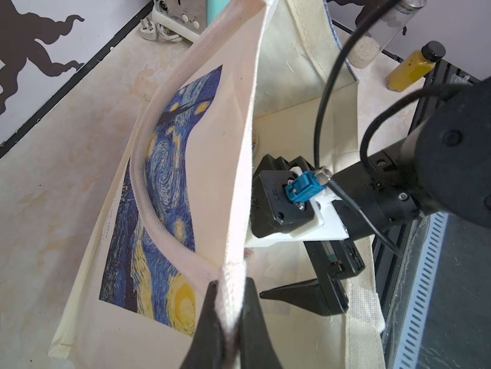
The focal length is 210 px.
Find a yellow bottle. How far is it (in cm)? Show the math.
Pixel: (417, 64)
Endpoints: (408, 56), (422, 76)
Size in the image = √((422 - 408)² + (76 - 56)²) = 24 px
True size ≈ 5.5 cm
Depth = focal length × true size / size in the image = 210 × 5.5 / 24 = 48.1 cm
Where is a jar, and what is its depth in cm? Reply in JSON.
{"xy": [372, 42], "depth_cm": 50.5}
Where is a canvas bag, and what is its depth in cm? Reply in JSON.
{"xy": [127, 279], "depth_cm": 19.8}
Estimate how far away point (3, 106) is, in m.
0.39
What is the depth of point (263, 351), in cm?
6.0
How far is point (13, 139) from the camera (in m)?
0.41
